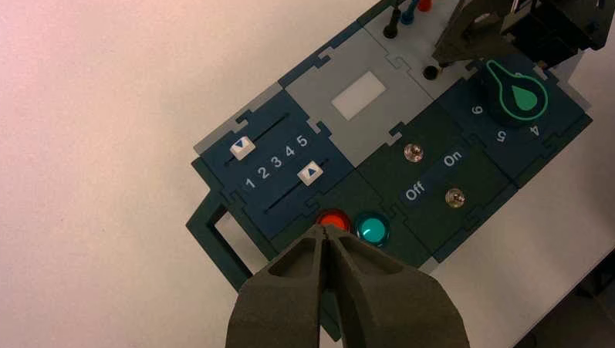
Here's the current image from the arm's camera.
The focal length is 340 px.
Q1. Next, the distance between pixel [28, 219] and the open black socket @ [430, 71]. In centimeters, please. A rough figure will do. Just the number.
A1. 46

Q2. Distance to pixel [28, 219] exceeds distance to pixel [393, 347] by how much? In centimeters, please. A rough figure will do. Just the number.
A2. 30

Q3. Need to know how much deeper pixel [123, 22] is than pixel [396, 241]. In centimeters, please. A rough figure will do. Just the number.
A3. 13

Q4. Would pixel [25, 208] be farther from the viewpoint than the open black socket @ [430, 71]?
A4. yes

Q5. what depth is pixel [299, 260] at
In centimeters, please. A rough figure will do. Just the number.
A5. 10

